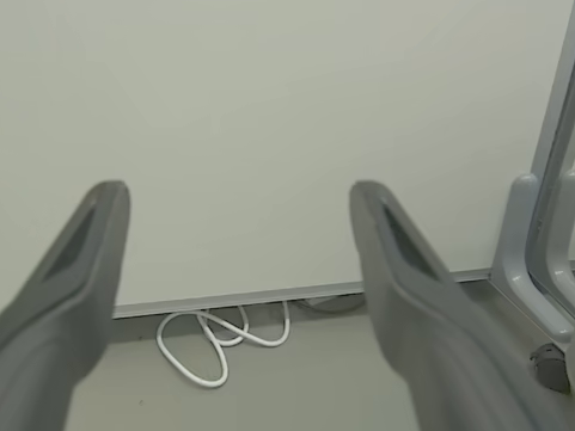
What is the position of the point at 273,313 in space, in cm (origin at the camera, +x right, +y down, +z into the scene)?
(-2.2, 15.1, 92.2)

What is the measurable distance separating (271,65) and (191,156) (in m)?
0.150

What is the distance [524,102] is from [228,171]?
41.5 centimetres

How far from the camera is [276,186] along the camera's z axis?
767 mm

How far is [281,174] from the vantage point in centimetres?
75.9

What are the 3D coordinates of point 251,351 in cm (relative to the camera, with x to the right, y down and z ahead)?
(-5.1, 19.3, 85.2)

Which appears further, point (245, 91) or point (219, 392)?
point (219, 392)

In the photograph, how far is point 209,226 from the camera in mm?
770

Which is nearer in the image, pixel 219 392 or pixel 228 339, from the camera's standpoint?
pixel 219 392

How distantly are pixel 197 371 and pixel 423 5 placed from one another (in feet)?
1.836

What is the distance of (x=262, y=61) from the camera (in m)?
0.677

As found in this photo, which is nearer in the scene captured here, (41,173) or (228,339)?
(41,173)

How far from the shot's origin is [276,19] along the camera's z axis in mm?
657

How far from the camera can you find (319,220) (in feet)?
2.654

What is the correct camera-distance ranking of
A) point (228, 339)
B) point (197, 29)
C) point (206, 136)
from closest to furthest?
point (197, 29)
point (206, 136)
point (228, 339)

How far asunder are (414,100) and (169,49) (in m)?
0.322

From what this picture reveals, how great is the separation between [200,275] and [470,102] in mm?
432

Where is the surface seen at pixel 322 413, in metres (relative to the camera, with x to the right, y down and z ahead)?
(0.044, 0.249, 0.765)

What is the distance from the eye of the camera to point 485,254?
0.920m

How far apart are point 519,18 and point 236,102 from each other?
1.241ft

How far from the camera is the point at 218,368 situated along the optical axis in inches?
32.21

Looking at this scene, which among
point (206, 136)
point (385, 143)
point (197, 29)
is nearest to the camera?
point (197, 29)

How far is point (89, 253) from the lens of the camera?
0.087 metres
